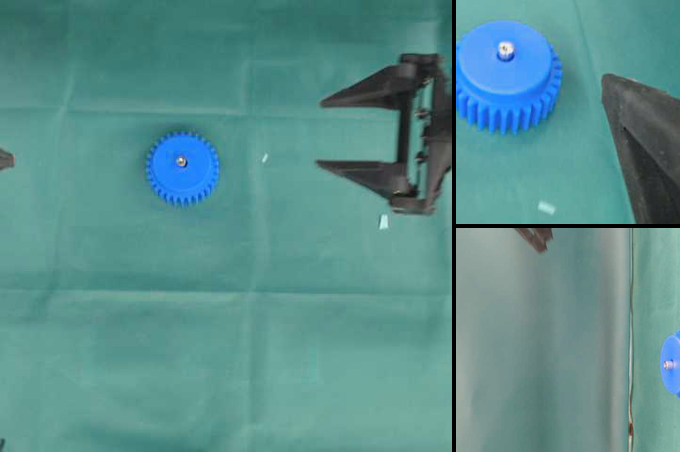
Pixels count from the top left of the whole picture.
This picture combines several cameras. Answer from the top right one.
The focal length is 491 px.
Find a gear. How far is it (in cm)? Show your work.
Position in the image: (503, 77)
Edges: (503, 20), (503, 133)
Apparent size = 133 - 20 = 113 px
Real size ≈ 8.8 cm
Distance = focal length * real size / apparent size = 491 * 8.8 / 113 = 38.2 cm
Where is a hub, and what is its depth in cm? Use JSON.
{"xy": [505, 50], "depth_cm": 36.4}
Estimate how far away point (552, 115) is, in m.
0.386
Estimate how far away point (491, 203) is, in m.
0.339
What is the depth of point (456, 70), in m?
0.369
